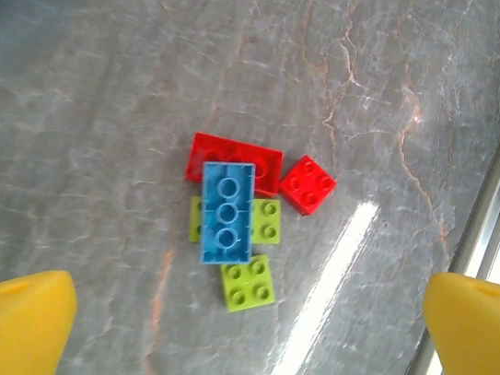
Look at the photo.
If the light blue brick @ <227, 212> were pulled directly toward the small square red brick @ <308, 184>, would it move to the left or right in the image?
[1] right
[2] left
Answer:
[1] right
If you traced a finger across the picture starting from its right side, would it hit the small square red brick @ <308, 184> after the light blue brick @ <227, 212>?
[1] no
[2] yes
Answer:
[1] no
